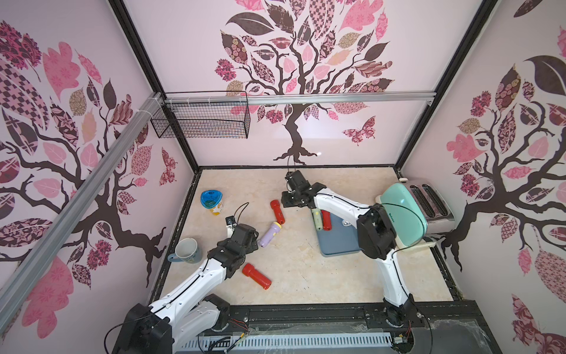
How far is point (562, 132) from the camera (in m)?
0.53
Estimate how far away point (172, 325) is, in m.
0.42
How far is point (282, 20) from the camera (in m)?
0.74
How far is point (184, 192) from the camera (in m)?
1.17
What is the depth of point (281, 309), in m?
0.78
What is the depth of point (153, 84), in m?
0.86
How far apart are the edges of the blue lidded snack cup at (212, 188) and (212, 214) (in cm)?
12.0
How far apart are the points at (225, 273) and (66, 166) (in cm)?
48.4
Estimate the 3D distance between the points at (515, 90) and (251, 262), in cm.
105.5
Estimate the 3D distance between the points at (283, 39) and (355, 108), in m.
0.45
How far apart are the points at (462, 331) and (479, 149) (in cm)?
63.2
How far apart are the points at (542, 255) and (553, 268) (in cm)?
3.4
